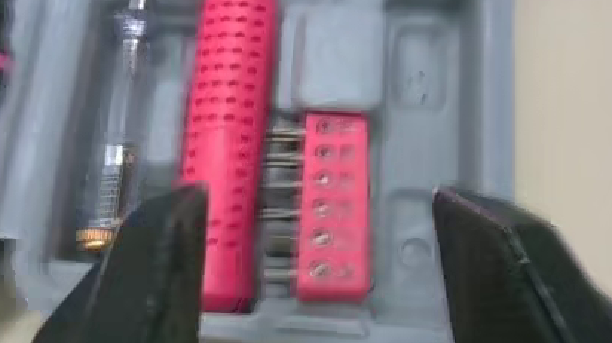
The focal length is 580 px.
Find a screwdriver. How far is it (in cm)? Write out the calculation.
Position in the image: (232, 77)
Edges: (192, 75), (270, 82)
Size in the image = sqrt((270 - 192)**2 + (82 - 75)**2) = 78 px
Physical size ~ 2.0 cm
Distance = focal length * physical size / size in the image = 580 * 2.0 / 78 = 14.9 cm
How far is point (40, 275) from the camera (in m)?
0.139
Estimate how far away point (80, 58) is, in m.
0.153
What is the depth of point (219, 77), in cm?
14.5
